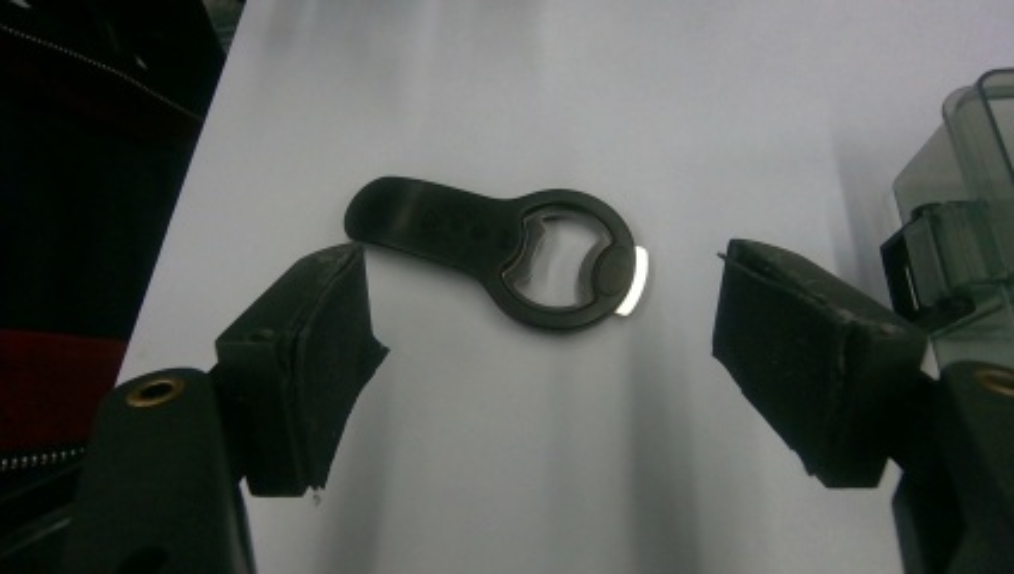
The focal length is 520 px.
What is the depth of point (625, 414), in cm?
14.2
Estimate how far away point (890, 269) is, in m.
0.14
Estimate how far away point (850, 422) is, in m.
0.07
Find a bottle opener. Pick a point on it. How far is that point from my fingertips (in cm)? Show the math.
Where the fingertips would meet: at (547, 317), depth ≈ 11.2 cm
Bottle opener: at (503, 249), depth ≈ 15.7 cm
Ahead = object depth - fingertip depth = 15.7 - 11.2 = 4.5 cm
Right of the fingertips ≈ -1.0 cm
Down from the fingertips ≈ -1.8 cm
Straight-line distance = sqrt(ahead^2 + right^2 + down^2) = sqrt(4.5^2 + (-1.0)^2 + (-1.8)^2) = 4.9 cm
